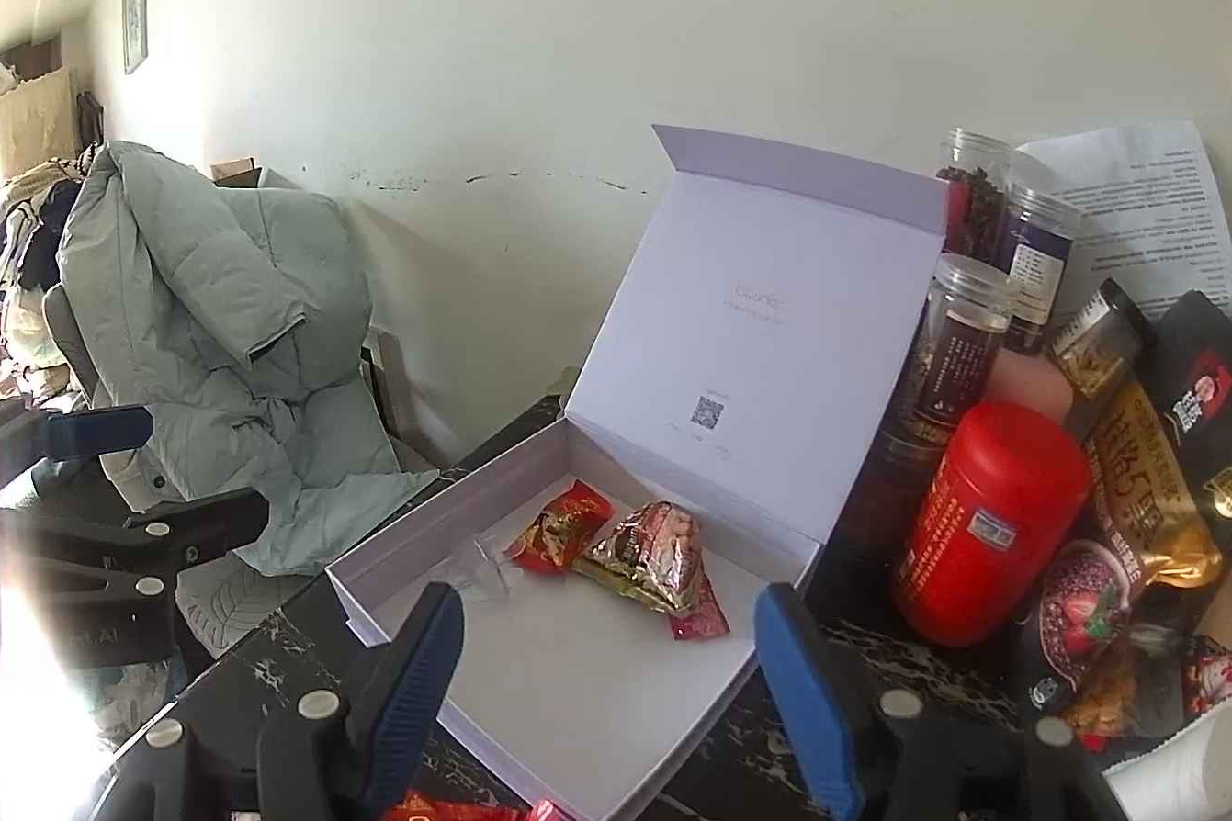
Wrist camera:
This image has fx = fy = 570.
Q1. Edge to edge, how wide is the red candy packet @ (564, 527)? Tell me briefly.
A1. Roughly 41 mm.

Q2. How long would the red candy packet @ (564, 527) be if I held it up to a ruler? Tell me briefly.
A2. Maybe 78 mm.

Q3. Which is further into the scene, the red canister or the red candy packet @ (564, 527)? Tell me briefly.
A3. It's the red candy packet.

